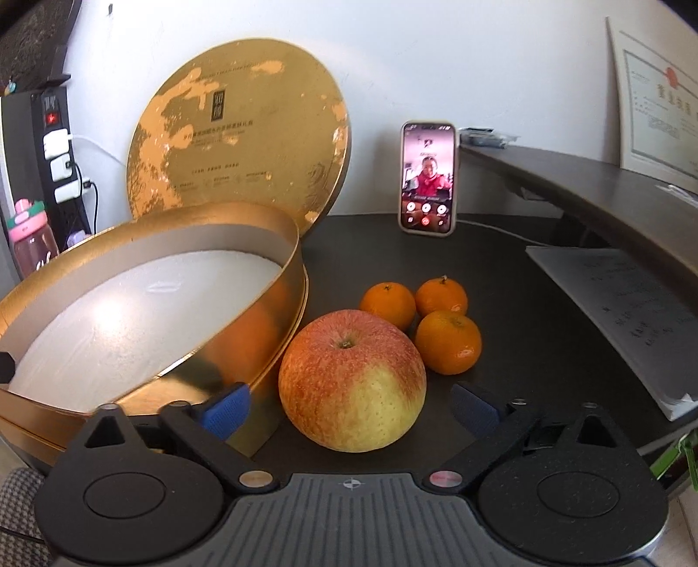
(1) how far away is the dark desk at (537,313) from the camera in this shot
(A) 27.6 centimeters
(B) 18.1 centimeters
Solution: A
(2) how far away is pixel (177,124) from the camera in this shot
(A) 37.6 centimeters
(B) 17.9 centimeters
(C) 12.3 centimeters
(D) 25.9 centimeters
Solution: A
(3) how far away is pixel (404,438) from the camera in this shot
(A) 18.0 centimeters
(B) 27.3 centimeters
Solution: A
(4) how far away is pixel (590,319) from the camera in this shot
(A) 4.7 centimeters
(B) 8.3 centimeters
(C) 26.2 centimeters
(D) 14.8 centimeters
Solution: C
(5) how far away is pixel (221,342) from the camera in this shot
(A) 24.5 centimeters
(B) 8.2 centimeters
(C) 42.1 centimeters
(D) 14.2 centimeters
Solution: D
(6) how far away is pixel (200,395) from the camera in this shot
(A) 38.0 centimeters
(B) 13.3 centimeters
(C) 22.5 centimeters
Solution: B
